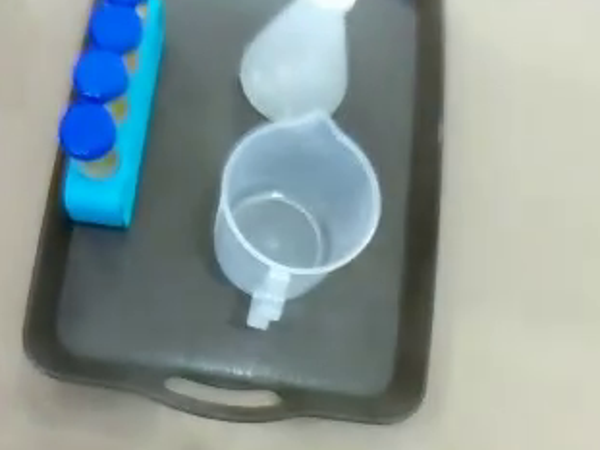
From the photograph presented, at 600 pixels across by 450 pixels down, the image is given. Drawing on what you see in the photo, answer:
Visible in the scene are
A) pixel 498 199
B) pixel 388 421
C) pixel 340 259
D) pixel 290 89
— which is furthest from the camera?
pixel 498 199

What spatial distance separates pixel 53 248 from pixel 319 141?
0.20m

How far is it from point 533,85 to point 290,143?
291mm

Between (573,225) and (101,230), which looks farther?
(573,225)

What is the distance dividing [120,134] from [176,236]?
0.09m

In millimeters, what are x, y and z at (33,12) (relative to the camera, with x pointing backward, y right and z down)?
(-545, -217, -185)

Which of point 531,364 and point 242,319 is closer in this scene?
point 242,319

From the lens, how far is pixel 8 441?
1.471 ft

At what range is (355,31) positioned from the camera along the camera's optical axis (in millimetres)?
592

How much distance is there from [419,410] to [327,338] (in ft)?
0.30

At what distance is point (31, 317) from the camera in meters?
0.45

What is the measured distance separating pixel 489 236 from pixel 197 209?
23.7 centimetres

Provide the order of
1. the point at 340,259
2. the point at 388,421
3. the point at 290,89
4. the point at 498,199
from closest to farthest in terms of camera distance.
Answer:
the point at 340,259 → the point at 388,421 → the point at 290,89 → the point at 498,199

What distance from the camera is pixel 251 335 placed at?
50.0cm

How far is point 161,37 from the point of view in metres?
0.54

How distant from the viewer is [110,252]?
497mm

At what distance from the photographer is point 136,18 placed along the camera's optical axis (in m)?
0.43

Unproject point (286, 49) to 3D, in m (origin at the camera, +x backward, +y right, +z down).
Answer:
(-0.478, -0.007, -0.122)

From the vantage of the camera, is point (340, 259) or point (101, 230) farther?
point (101, 230)

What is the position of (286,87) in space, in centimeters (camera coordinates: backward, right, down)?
(-51.1, -0.9, -10.1)

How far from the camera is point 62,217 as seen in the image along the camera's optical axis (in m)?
0.48

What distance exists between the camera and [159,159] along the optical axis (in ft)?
1.72

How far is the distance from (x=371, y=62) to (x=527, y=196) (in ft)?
0.57
